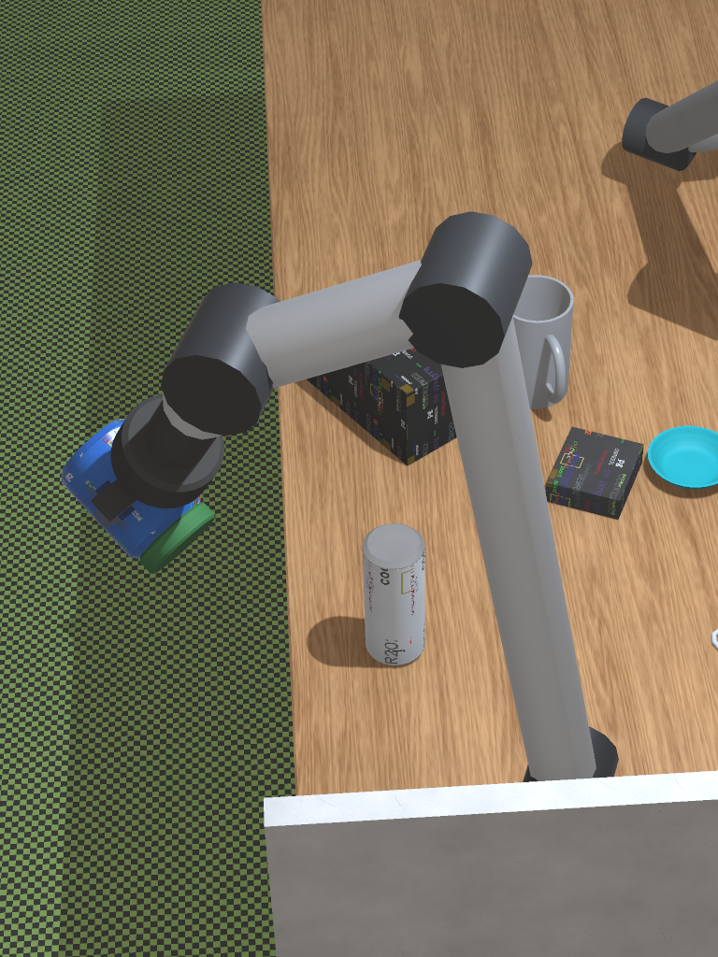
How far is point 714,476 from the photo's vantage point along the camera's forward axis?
79.53 inches

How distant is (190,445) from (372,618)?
46.7cm

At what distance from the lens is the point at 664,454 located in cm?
203.9

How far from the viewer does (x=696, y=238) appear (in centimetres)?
228.3

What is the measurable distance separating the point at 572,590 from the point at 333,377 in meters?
0.338

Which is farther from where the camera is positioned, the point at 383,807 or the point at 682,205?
the point at 682,205

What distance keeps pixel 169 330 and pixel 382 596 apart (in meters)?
1.574

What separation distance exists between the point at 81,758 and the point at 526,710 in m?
1.286

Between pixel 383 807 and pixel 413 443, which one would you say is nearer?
pixel 383 807

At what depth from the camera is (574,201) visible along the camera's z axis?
2335 mm

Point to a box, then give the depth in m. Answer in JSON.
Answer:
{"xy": [595, 473], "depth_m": 1.995}

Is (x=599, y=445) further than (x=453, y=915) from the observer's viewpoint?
Yes

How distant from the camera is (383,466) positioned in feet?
6.713

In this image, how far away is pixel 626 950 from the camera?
1.302 m

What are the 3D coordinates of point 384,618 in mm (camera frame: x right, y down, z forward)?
(22, 121, 1821)

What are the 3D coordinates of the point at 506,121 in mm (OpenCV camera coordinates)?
(170, -414, 2445)

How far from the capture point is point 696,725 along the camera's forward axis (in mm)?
1813

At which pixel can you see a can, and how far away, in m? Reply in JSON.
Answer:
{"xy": [394, 593], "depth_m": 1.796}

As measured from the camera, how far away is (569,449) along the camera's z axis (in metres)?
2.018
